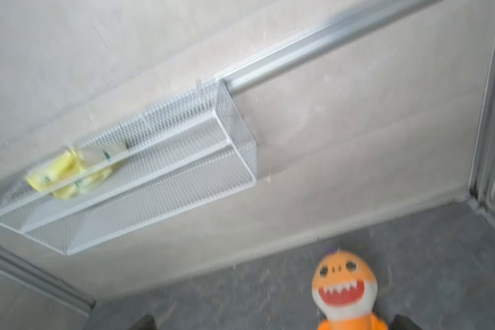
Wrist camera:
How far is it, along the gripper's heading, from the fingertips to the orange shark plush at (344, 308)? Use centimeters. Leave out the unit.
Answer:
22.3
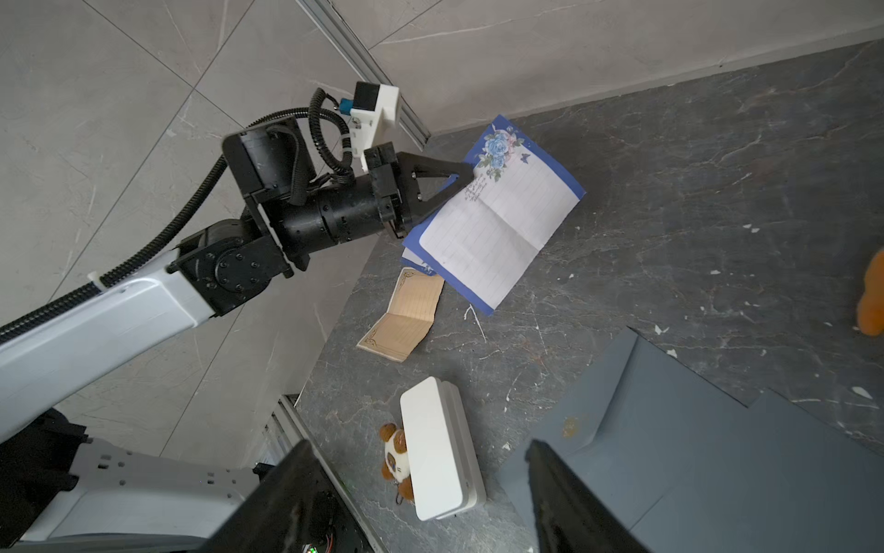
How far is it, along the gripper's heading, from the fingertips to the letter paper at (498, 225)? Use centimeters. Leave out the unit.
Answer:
24.4
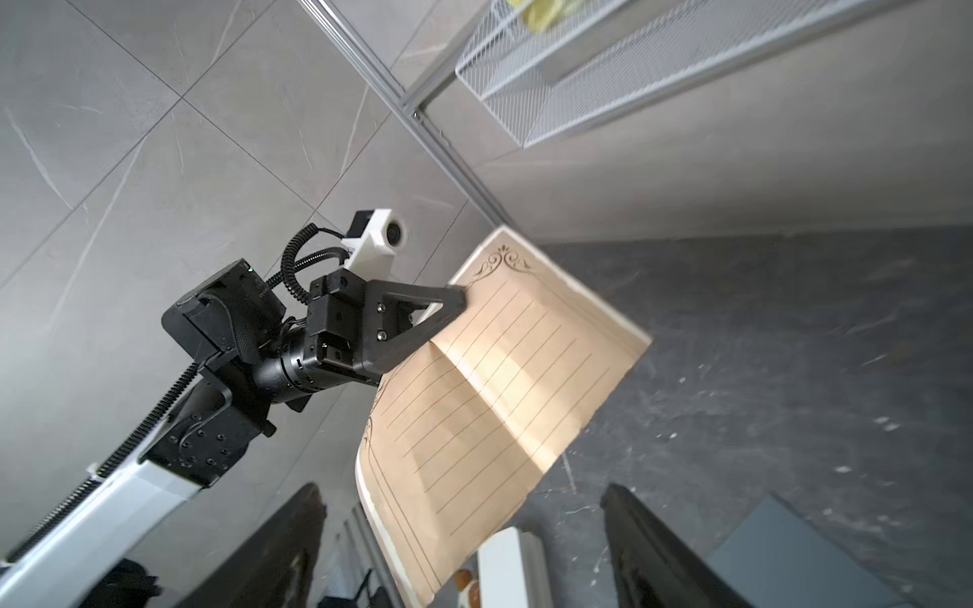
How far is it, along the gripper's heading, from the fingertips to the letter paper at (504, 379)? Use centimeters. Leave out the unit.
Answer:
11.6
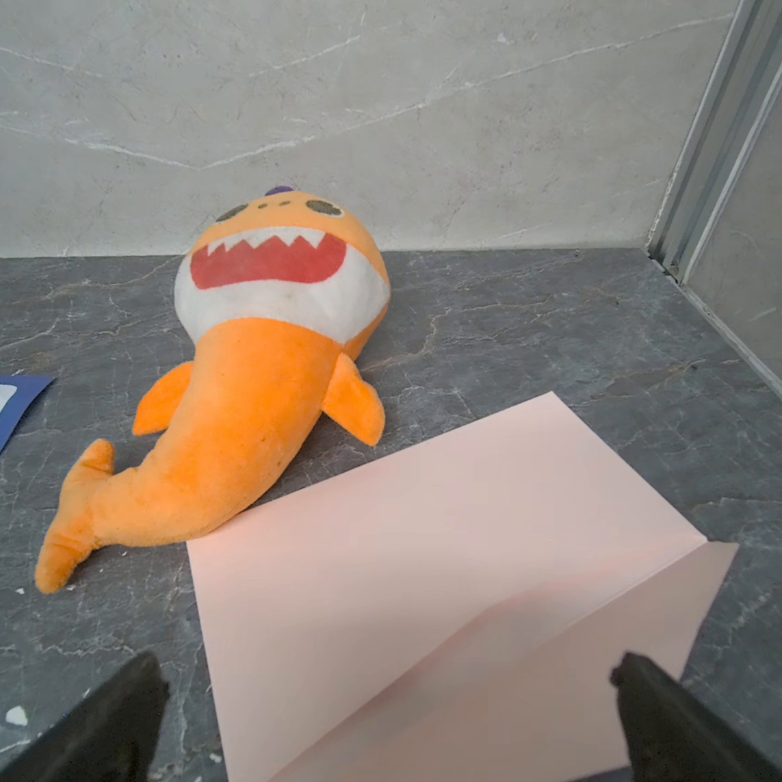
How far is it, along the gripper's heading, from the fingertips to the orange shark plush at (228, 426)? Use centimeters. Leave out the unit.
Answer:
10.3
